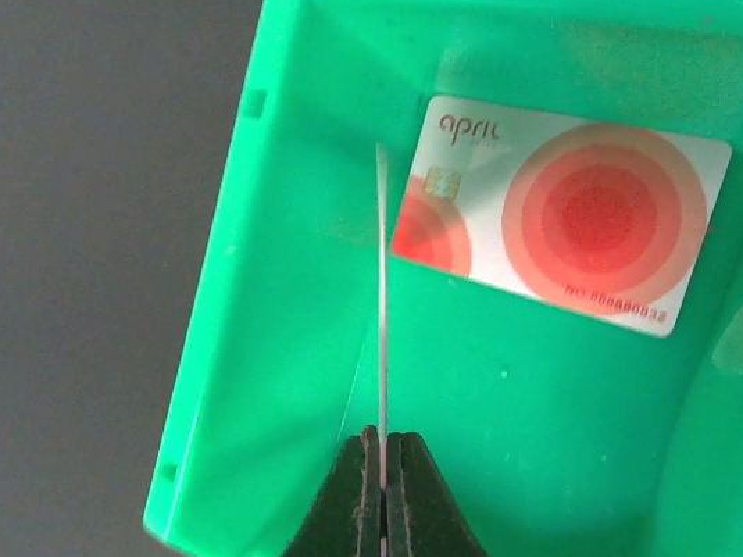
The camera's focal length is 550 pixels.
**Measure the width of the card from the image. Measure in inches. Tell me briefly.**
The card: about 2.1 inches.

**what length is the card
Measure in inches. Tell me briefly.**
3.4 inches end to end.

